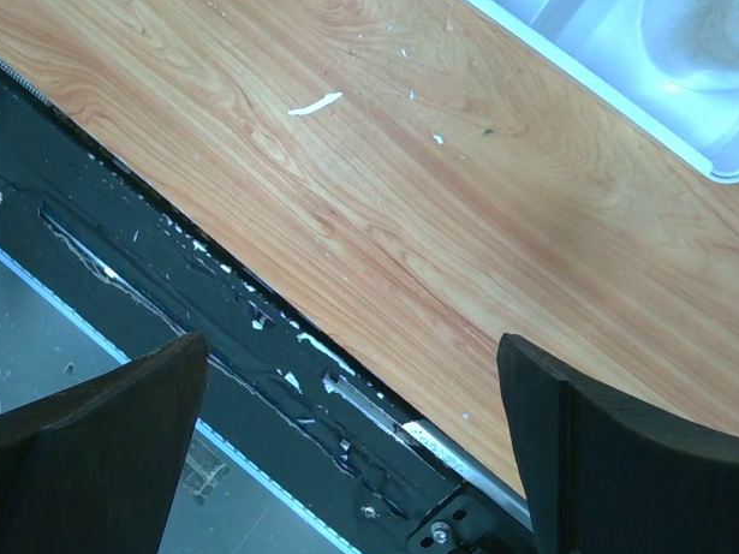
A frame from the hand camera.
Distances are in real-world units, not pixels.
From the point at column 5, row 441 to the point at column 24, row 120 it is 14.3 inches.
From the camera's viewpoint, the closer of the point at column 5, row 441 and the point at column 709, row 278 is the point at column 5, row 441.
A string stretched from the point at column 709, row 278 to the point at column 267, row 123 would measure 9.7 inches.
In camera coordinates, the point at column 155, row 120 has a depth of 12.6 inches.
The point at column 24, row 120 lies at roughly 13.9 inches from the camera.
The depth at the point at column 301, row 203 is 12.0 inches.
